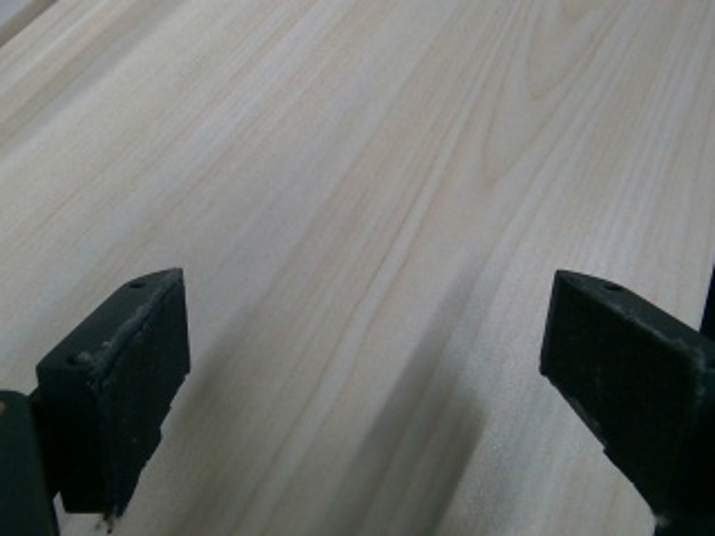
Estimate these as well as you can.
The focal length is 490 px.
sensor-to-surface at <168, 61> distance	14 centimeters
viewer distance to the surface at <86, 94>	14 centimeters
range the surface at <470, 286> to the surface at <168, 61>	11 centimeters
